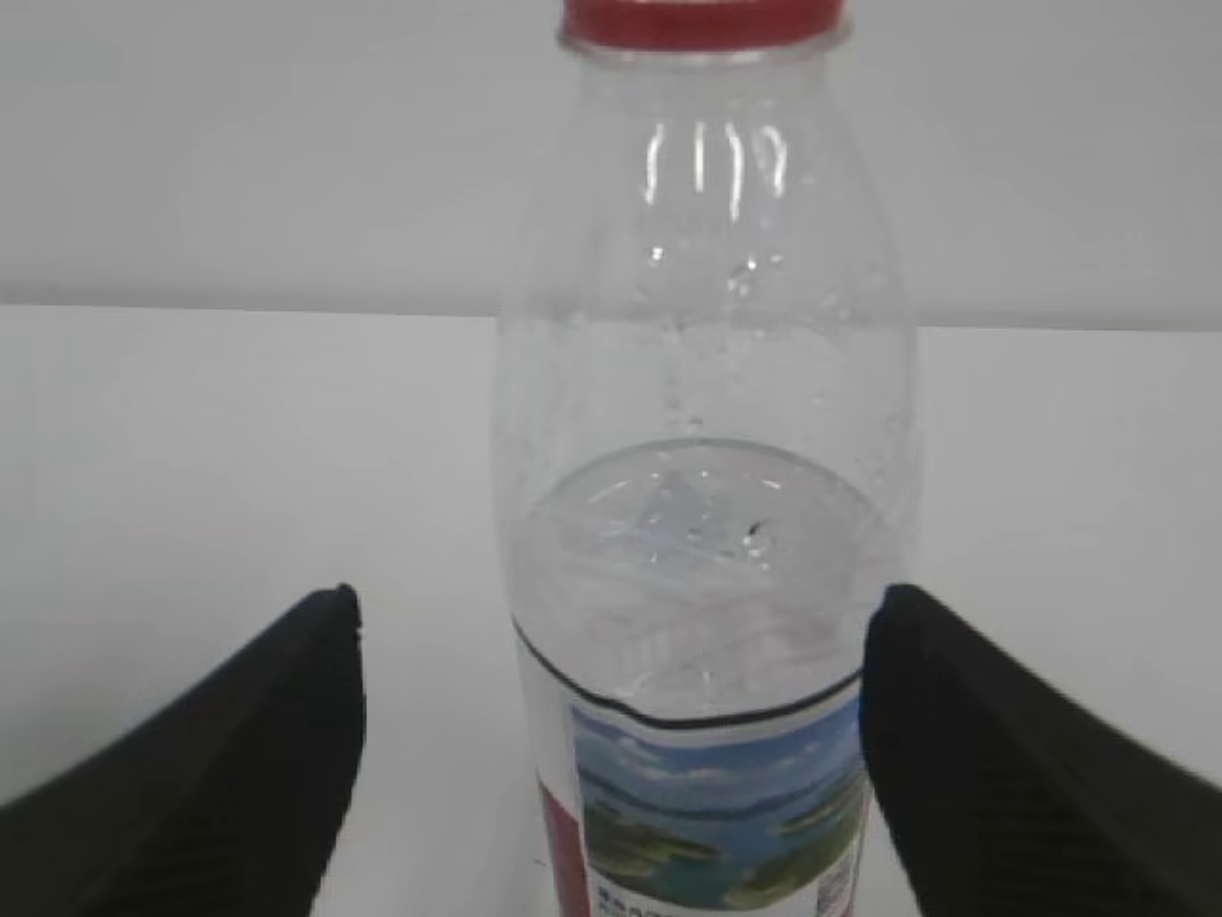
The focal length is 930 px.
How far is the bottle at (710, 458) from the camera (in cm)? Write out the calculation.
True size ≈ 16.4 cm
Endpoints: (495, 458), (915, 458)
Apparent size = 915 − 495 = 420 px
Distance = focal length × true size / apparent size = 930 × 16.4 / 420 = 36.3 cm
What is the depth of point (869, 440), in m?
0.37
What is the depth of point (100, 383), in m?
0.44
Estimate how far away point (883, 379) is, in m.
0.41
